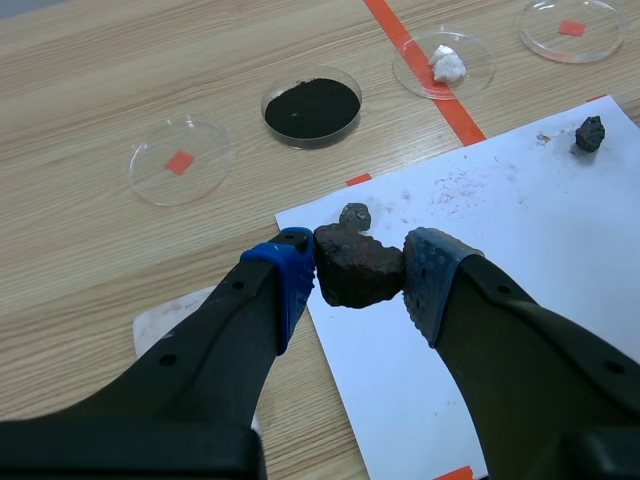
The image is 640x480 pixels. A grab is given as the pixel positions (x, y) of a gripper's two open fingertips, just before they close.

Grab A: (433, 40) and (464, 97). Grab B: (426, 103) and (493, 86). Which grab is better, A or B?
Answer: A

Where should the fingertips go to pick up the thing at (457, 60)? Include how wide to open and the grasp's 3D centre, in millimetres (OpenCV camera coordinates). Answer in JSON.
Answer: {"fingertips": [[419, 70], [473, 65]], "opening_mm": 49, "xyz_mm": [112, -163, 356]}

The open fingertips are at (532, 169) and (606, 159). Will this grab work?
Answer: No

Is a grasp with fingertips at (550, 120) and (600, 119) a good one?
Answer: No

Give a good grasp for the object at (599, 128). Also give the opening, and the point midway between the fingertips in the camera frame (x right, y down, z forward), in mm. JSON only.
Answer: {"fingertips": [[558, 142], [609, 138]], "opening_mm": 39, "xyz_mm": [204, -84, 305]}

